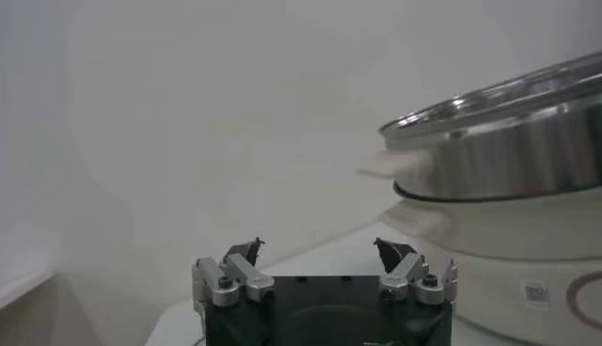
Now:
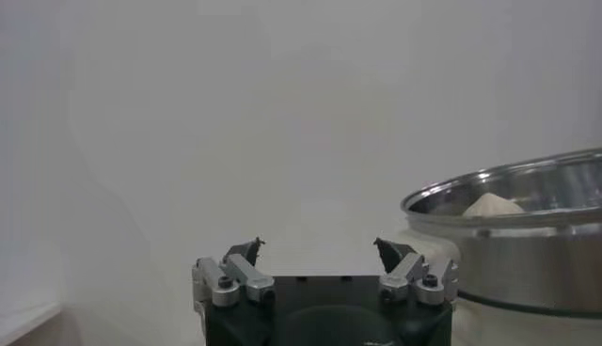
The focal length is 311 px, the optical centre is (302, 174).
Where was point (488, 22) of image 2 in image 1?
out of view
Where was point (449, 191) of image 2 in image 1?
[425, 119]
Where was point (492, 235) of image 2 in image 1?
[462, 136]
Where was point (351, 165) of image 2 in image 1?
[329, 110]
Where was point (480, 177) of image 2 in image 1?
[454, 104]
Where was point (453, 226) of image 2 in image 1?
[427, 134]
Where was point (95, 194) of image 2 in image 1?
[70, 158]
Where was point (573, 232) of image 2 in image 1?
[534, 119]
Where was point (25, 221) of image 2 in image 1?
[0, 191]
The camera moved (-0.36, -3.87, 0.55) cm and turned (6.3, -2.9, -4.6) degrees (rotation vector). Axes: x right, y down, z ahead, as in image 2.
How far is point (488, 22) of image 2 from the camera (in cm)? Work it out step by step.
In image 1: out of view, so can't triangulate
Depth by eye ≈ 66.3 cm
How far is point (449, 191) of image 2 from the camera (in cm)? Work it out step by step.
In image 1: (425, 119)
Lens distortion: small
With the camera's turn undone = (425, 119) rotated by (-6.3, 2.9, 4.6) degrees = (445, 164)
Shift in y = 164 - 191 = -27 px
Pixels from centre = 164 - 174 = -10 px
Depth = (focal length * move down - pixels from centre * move ahead) / shift = (311 * (-3.87) - (-10) * 0.55) / (-27) = (-1203.57 - (-5.5)) / (-27) = -1198.07 / (-27) = 44.4 cm
